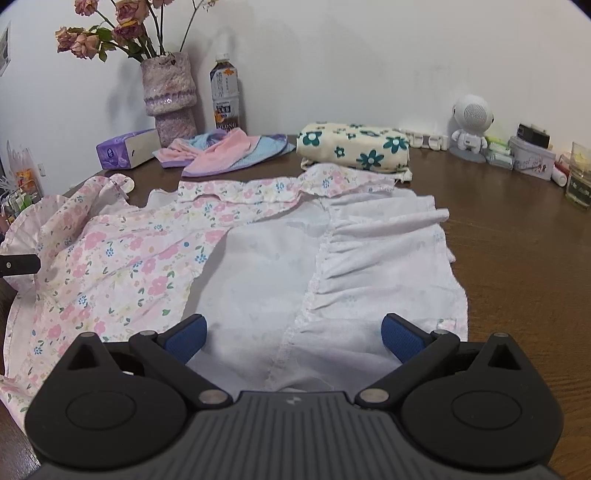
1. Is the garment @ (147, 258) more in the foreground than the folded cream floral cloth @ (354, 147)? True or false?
true
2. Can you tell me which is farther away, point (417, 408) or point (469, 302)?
point (469, 302)
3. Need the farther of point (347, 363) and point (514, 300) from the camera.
point (514, 300)
